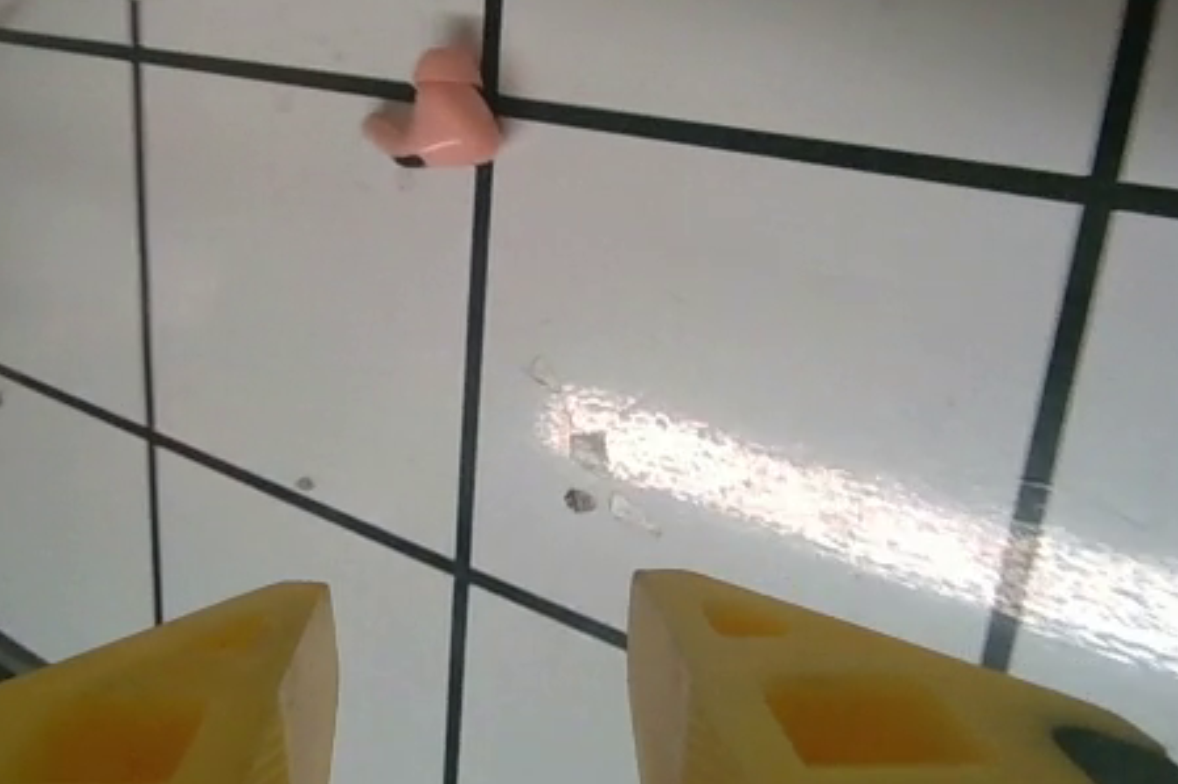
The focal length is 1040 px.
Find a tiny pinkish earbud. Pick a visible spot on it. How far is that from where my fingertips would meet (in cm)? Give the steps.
Where the fingertips would meet: at (478, 631), depth ≈ 9.3 cm
Tiny pinkish earbud: at (447, 132), depth ≈ 18.5 cm
Forward = object depth - fingertip depth = 18.5 - 9.3 = 9.2 cm
Right of the fingertips ≈ -0.4 cm
Down from the fingertips ≈ -5.5 cm
Total distance = √(forward² + right² + down²) = √(9.2² + (-0.4)² + (-5.5)²) = 10.7 cm
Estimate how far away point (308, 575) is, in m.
0.250
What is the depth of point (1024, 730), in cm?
6.2
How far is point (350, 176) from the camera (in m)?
0.216
